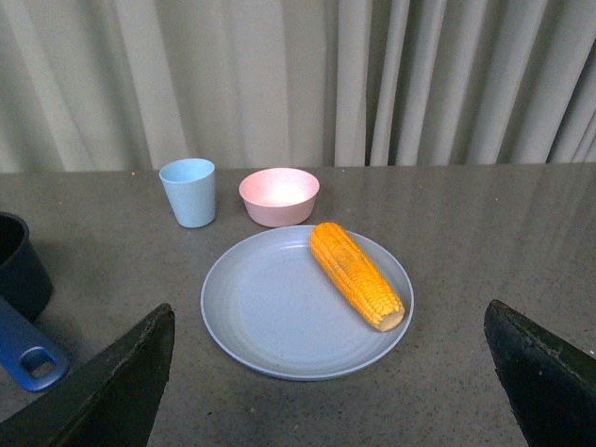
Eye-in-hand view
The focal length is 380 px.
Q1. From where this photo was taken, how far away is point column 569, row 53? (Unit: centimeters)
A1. 60.2

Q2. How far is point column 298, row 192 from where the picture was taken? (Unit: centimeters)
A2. 60.2

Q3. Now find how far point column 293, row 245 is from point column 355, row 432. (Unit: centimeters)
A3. 24.3

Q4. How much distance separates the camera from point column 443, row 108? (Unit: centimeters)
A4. 67.7

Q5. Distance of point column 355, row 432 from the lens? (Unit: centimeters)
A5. 30.1

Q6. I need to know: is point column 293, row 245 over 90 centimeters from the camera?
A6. no

